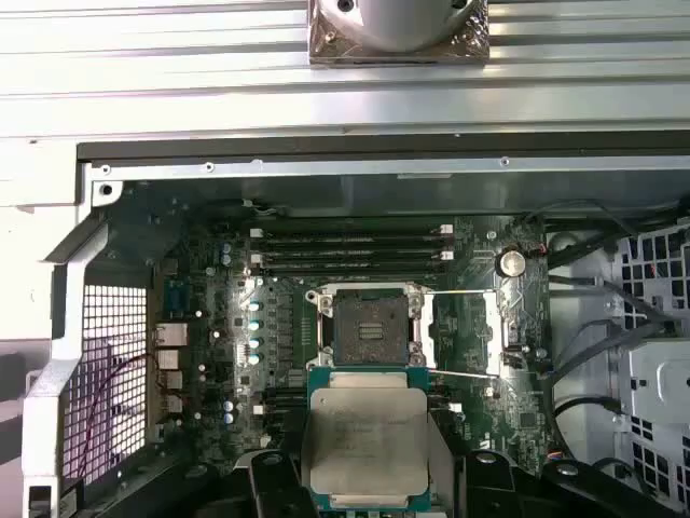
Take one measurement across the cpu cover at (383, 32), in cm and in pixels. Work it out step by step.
True size ≈ 15.5 cm
Edges: (309, 32), (487, 32)
Size in pixels = 487 - 309 = 178 px
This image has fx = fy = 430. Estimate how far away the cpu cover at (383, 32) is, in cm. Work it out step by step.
Distance = focal length × true size / size in pixels = 430 × 15.5 / 178 = 37.4 cm
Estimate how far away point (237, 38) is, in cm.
39.1
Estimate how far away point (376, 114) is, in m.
0.379
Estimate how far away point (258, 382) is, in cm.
33.8
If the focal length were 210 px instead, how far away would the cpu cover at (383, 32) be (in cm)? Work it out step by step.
Distance = focal length × true size / size in pixels = 210 × 15.5 / 178 = 18.3 cm
